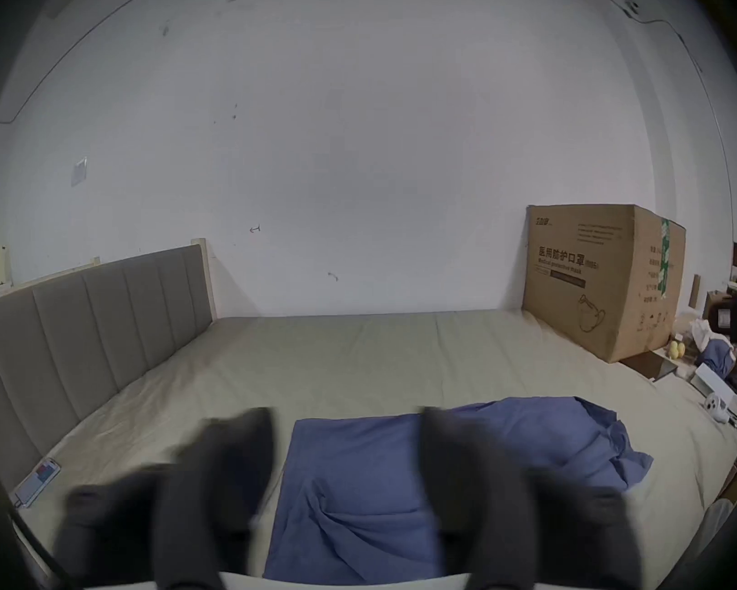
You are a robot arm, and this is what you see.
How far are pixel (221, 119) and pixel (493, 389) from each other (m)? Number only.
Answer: 1.444
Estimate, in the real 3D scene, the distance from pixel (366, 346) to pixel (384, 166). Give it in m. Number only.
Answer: 0.717
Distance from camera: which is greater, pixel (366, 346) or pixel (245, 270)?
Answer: pixel (245, 270)
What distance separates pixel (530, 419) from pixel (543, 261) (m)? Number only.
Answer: 0.827
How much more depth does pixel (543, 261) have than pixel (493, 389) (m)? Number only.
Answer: 0.428
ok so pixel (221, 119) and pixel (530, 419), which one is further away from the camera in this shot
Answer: pixel (221, 119)
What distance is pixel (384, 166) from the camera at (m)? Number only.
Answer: 0.979
